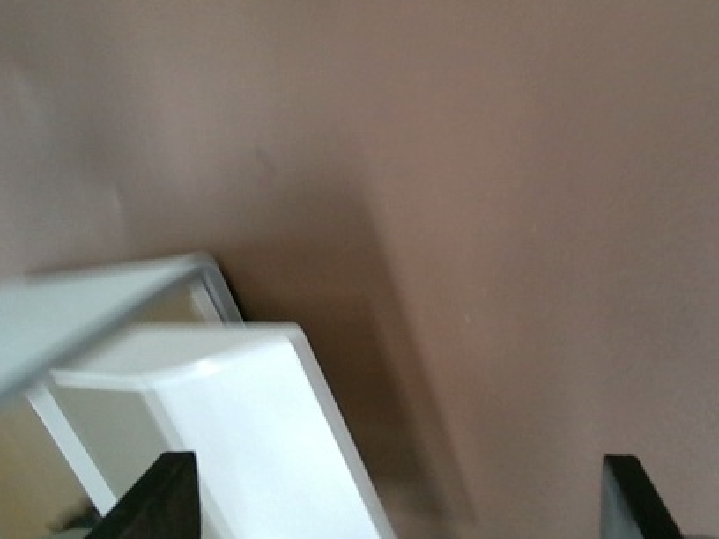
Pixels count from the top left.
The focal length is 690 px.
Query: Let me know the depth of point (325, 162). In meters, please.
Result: 0.444 meters
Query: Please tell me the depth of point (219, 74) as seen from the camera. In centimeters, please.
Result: 46.5 centimeters
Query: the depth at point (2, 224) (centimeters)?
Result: 75.5 centimeters
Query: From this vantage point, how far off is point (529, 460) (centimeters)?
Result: 45.3 centimeters
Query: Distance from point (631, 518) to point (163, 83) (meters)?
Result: 0.463 meters
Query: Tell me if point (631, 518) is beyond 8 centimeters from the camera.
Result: yes
